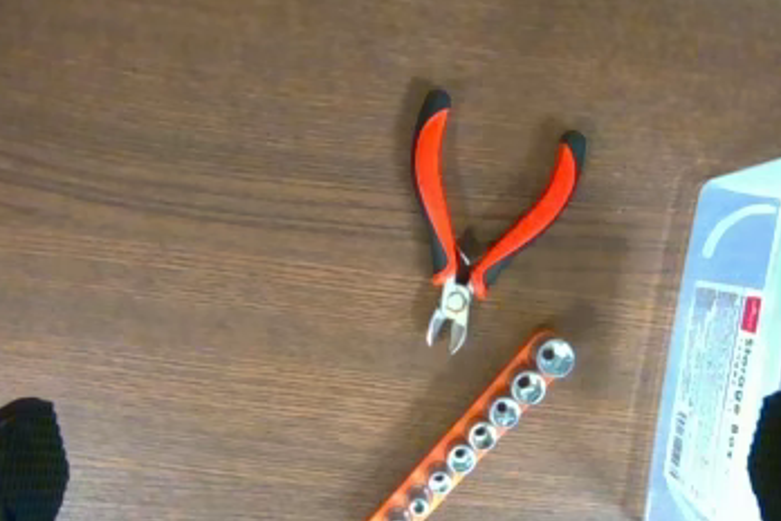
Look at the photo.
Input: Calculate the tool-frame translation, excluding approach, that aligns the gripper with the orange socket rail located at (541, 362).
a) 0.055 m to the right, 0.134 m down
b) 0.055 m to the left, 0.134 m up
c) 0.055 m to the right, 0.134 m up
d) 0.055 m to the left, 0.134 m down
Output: a
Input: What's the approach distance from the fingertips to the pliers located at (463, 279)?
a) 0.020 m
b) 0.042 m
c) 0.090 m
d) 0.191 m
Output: d
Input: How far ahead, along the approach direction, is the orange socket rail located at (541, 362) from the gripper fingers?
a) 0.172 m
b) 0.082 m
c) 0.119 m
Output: a
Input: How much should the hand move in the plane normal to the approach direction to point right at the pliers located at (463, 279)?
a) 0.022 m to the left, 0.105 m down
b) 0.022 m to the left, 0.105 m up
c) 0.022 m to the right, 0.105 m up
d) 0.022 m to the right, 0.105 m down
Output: d
